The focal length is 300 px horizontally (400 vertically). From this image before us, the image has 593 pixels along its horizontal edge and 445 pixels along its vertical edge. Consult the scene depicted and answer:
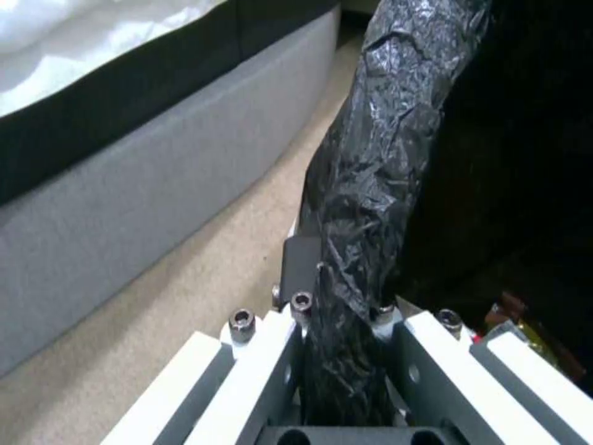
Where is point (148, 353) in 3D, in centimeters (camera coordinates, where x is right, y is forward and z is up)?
(-21.1, 42.5, -13.5)

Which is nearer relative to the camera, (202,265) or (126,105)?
(126,105)

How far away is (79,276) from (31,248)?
68 millimetres

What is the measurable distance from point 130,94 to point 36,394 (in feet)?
1.026

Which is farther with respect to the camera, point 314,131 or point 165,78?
point 314,131

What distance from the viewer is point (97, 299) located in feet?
1.479

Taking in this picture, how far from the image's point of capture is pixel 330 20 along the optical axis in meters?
0.845

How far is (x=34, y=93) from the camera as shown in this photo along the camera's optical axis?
0.265 meters

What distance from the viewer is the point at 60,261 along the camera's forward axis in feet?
1.279

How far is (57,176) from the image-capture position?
1.154ft

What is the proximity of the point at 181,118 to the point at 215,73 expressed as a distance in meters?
0.092

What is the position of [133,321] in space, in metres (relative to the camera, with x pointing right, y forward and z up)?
(-0.246, 0.452, -0.108)

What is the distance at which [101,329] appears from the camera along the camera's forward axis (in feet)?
1.449

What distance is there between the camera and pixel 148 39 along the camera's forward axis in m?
0.356

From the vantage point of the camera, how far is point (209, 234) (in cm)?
56.0

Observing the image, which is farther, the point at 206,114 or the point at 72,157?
the point at 206,114

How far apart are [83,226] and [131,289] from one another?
0.117 m

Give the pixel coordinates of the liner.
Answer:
(382,154)
